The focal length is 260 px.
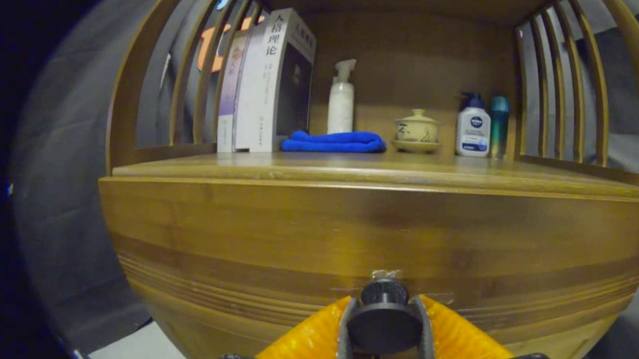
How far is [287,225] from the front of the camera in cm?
13.7

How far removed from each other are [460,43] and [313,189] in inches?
19.45

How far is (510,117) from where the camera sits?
0.375 metres

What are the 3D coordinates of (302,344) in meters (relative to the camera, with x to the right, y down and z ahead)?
(-0.013, 0.079, 0.087)

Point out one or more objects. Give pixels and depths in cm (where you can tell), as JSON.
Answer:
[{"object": "bench", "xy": [383, 168]}, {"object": "drawer knob", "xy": [383, 319], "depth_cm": 9.3}]

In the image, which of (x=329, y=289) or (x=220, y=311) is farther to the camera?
(x=220, y=311)

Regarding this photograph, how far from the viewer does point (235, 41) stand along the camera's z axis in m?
0.358

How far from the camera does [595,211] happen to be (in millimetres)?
85

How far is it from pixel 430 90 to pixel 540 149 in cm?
23.7

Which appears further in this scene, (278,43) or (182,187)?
(278,43)

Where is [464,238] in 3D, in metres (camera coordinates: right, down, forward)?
(0.073, 0.035, 0.112)

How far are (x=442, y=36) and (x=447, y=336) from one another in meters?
0.555

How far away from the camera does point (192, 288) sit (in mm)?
169

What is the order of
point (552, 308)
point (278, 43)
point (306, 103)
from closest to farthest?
point (552, 308)
point (278, 43)
point (306, 103)

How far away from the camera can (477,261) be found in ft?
0.365

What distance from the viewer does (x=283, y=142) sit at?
36.8 centimetres

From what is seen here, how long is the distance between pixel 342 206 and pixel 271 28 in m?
0.378

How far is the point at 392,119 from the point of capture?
44.7cm
